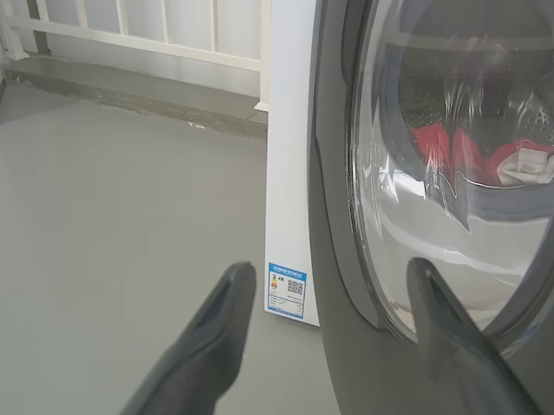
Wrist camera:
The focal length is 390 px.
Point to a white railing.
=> (x=162, y=7)
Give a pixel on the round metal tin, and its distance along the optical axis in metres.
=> I'd need a view that shows the round metal tin, and this one doesn't.
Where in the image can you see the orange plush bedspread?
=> I can't find the orange plush bedspread in this picture.
